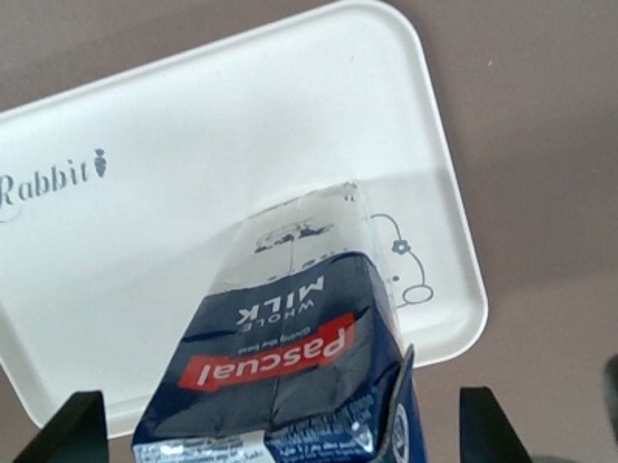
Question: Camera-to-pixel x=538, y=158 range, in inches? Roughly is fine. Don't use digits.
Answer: Thirteen inches.

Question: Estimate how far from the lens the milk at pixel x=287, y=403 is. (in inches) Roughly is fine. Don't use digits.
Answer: Six inches.

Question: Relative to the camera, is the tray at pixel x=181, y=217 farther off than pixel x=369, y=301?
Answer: Yes.

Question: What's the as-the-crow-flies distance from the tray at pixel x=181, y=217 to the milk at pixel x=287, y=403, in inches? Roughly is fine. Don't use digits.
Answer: Eight inches.

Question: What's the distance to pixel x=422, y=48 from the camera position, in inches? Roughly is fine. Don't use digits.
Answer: Twelve inches.

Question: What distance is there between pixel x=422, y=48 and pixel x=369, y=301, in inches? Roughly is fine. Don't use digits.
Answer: Seven inches.

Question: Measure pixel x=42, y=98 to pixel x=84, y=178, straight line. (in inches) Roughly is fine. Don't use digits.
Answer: Two inches.

